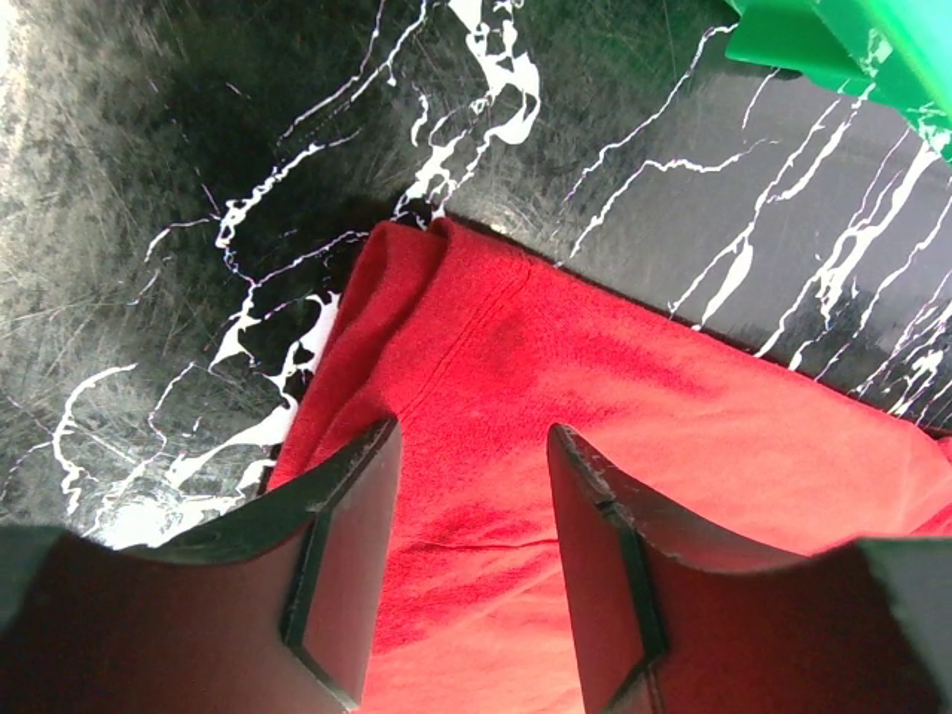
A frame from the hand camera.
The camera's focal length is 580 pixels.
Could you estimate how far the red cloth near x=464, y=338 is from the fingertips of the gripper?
2.6 centimetres
